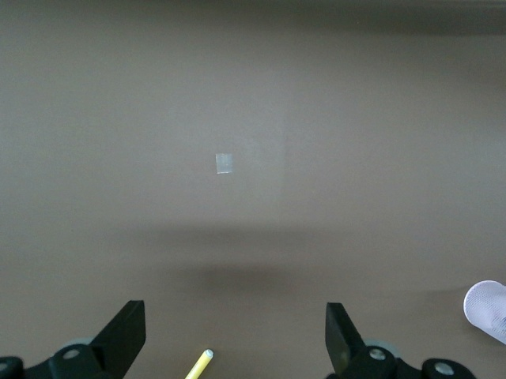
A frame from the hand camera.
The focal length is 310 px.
Seen from my wrist camera, is the yellow pen near column 206, row 357 above or below my line, and how far? [millimetres] Use a full sentence.
To bring the jaws onto the yellow pen near column 206, row 357 vertically in the wrist view, the gripper should travel 220mm down.
What distance is the yellow pen near column 206, row 357 from the camera at? [millimetres] Use a full sentence.
The scene depth at the yellow pen near column 206, row 357 is 473mm.
The yellow pen near column 206, row 357 is on the left or the right of the end effector? Use a full sentence.
The yellow pen near column 206, row 357 is positioned to the gripper's left.
